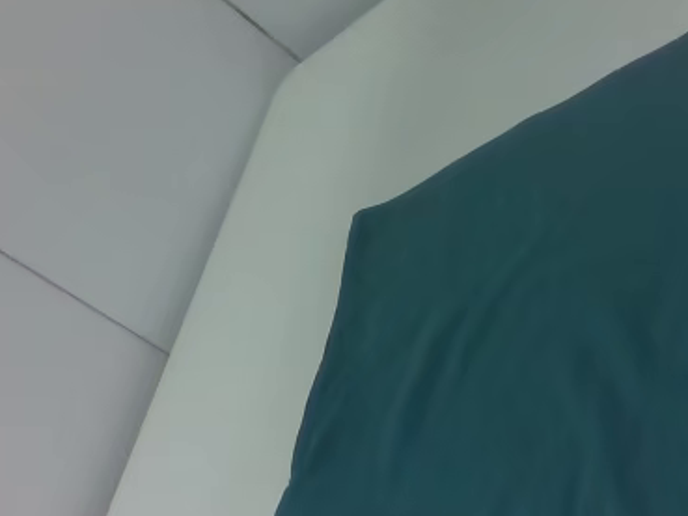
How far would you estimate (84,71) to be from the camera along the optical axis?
1068 mm

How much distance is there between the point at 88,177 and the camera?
1.040 m

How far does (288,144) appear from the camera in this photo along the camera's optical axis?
1.090 meters

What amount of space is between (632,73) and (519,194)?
9.8cm

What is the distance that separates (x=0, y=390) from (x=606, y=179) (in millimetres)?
543

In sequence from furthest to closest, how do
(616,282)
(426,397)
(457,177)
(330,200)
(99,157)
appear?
(99,157), (330,200), (457,177), (426,397), (616,282)

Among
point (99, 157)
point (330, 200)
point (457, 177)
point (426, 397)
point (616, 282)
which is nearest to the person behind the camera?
point (616, 282)

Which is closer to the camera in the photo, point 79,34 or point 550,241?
point 550,241

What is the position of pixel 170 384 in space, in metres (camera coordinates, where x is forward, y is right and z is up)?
(0.984, -0.151, -0.111)

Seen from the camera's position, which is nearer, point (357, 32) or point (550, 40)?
point (550, 40)

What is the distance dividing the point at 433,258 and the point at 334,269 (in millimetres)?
131

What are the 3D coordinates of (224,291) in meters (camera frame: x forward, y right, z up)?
(1.006, -0.106, -0.030)

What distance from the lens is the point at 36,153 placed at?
1.015 m

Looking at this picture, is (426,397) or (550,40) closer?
(426,397)

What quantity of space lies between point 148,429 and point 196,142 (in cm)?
30.8

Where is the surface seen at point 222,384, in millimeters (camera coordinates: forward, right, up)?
(893, -96, -101)

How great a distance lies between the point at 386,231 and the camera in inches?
32.04

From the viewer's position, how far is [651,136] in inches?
24.49

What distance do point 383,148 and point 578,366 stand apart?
0.385m

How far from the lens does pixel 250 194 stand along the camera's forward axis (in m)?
1.092

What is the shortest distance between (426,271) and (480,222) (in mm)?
49

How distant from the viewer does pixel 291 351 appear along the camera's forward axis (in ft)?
2.715

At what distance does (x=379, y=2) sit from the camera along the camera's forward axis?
1123 mm
